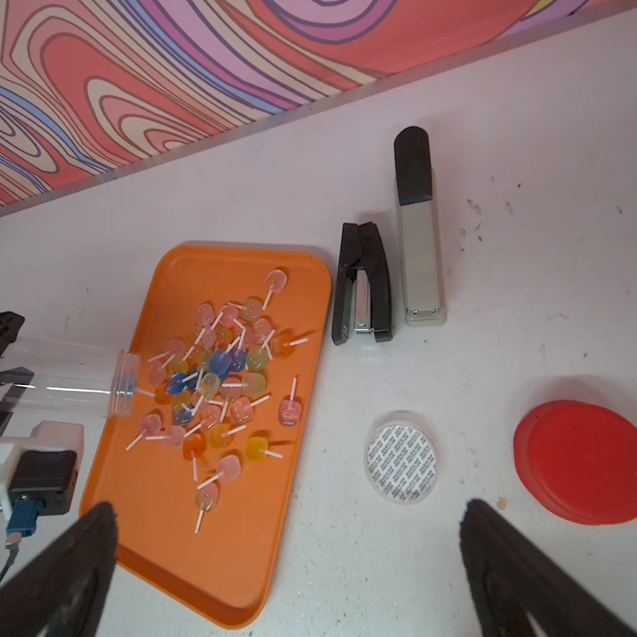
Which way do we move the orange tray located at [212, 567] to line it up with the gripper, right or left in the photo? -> right
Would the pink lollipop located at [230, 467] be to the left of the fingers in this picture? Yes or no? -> yes
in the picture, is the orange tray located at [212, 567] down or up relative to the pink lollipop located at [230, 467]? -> down
